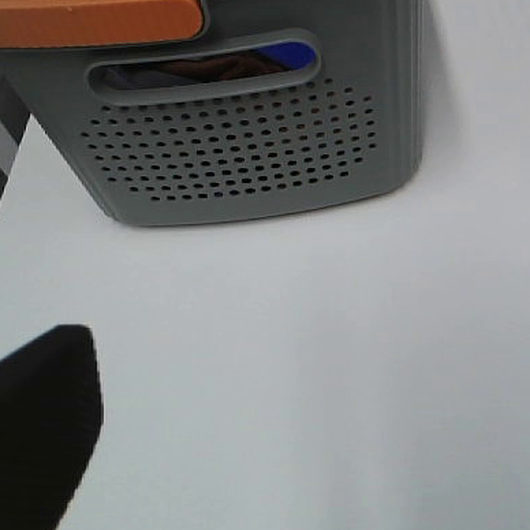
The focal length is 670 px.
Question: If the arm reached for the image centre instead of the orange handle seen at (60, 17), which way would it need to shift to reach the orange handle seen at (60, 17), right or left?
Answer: left

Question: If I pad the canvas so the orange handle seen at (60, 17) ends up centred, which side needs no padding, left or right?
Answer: right

